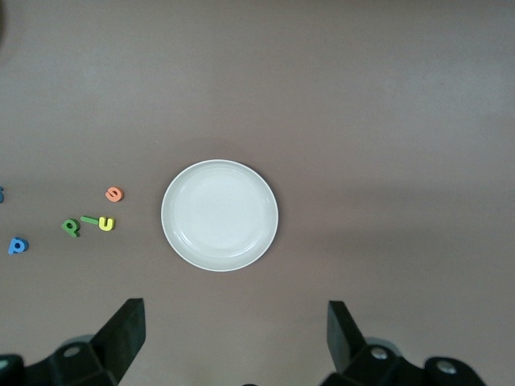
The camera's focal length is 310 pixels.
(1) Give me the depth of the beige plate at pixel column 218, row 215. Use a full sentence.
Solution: The beige plate sits 21.8 inches from the camera.
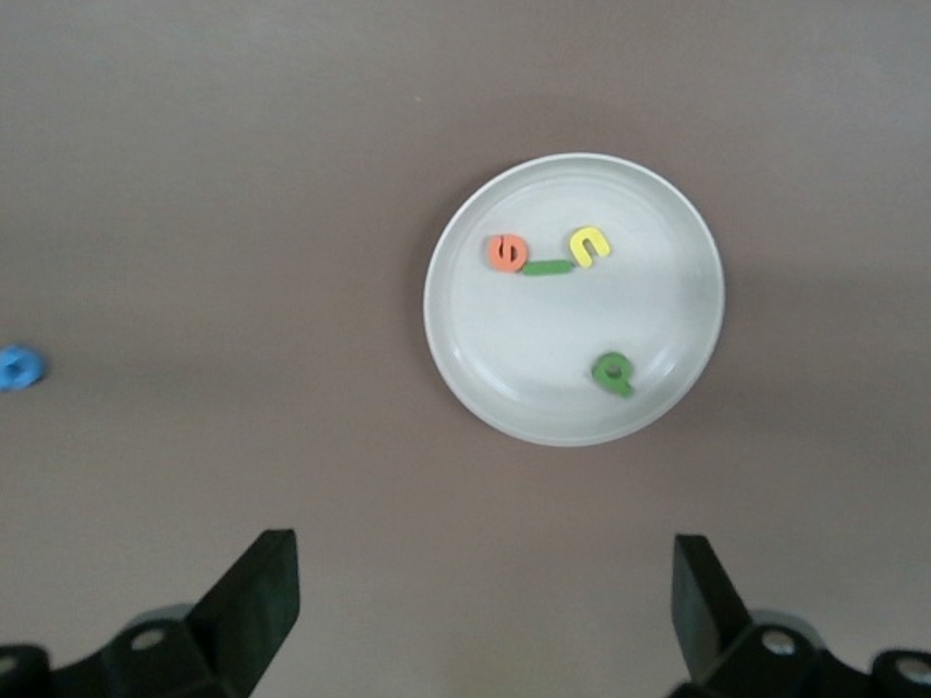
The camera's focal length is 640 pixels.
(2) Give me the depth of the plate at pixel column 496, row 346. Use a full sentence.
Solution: The plate at pixel column 496, row 346 sits 17.8 inches from the camera.
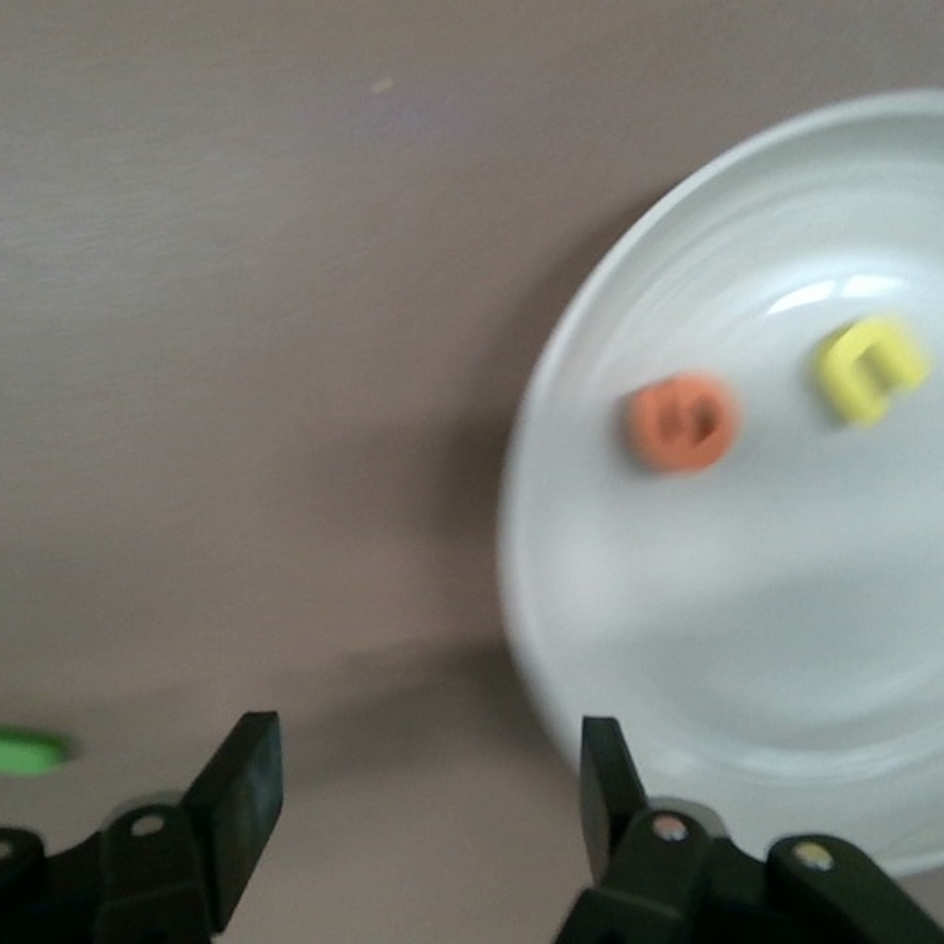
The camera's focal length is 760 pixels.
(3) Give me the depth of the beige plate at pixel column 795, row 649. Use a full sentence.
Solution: The beige plate at pixel column 795, row 649 sits 8.6 inches from the camera.
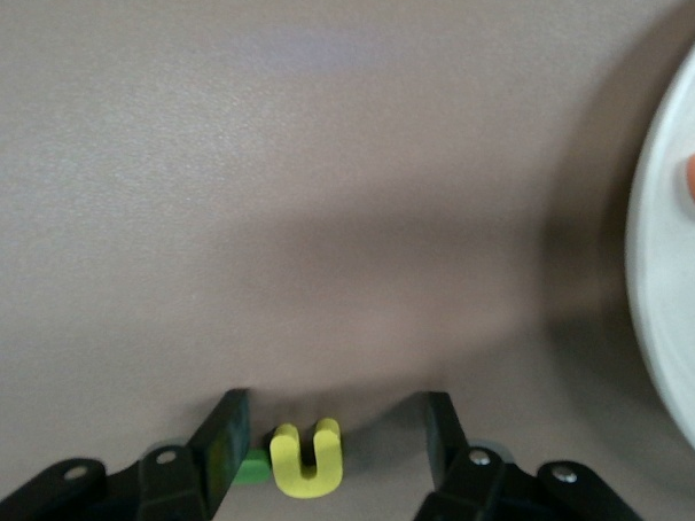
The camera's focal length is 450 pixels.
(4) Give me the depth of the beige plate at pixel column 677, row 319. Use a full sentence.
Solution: The beige plate at pixel column 677, row 319 sits 5.9 inches from the camera.
